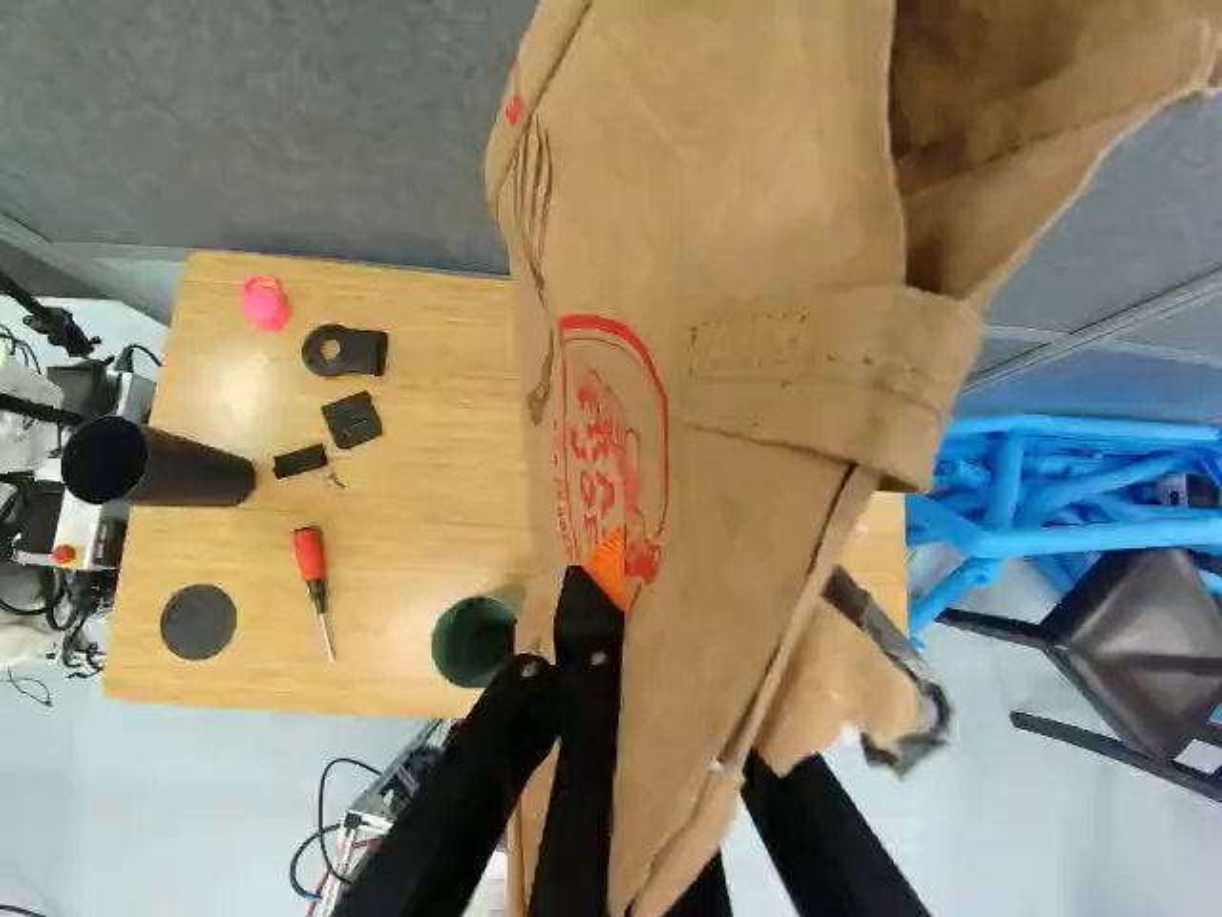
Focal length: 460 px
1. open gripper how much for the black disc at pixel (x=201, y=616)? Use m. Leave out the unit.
0.096
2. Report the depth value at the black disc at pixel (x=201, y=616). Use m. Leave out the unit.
0.576
